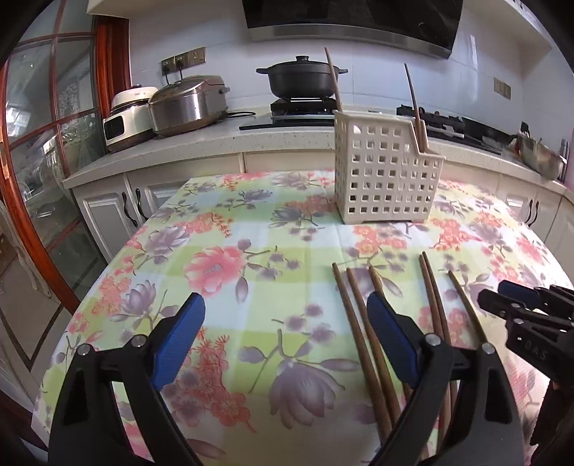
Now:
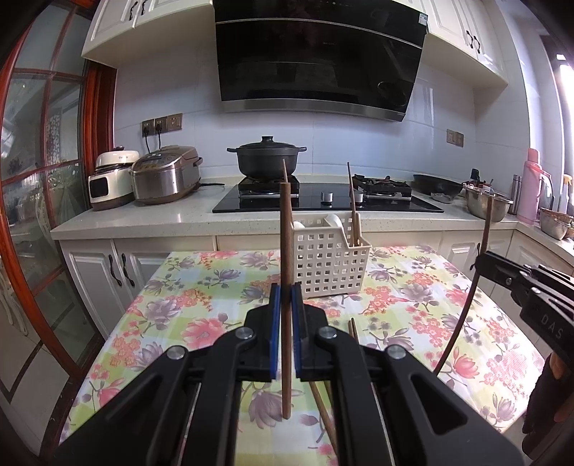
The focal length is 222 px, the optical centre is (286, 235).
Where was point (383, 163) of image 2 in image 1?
[428, 101]
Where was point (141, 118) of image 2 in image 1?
[159, 58]
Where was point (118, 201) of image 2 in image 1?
[136, 139]
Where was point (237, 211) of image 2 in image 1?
[269, 127]
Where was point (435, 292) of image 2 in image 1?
[506, 237]
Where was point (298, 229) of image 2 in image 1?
[354, 116]
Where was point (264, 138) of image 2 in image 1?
[298, 58]
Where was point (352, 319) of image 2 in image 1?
[423, 253]
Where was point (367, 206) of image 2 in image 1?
hidden
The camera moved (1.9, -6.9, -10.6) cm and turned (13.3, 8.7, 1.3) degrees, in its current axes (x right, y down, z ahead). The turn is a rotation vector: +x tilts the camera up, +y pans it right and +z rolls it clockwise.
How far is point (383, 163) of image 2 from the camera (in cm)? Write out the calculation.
Same point in image 1: (428, 101)
Lens distortion: too large to triangulate
Depth ≈ 109.5 cm
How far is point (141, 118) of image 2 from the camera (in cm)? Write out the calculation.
Same point in image 1: (159, 58)
Lens distortion: too large to triangulate
Depth ≈ 90.7 cm
